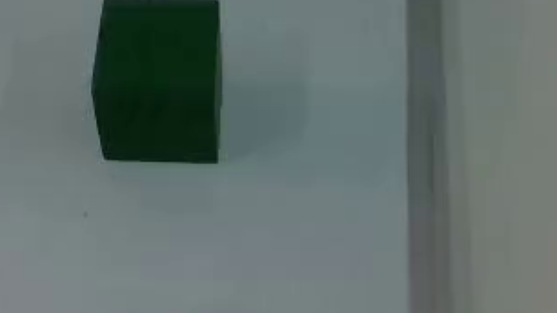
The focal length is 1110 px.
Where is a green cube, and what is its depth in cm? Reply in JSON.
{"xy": [157, 59], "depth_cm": 43.6}
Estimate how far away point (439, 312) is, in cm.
42.1
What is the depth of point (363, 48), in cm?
50.7
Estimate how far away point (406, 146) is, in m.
0.470
